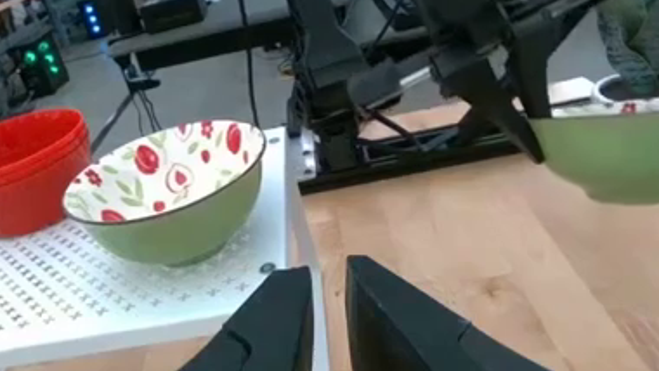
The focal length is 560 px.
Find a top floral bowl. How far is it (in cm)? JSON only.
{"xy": [153, 172], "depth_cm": 38.2}
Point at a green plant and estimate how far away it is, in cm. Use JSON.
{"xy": [651, 16], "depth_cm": 50.8}
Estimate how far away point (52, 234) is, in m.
0.407
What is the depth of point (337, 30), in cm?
62.3
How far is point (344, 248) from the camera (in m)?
0.573
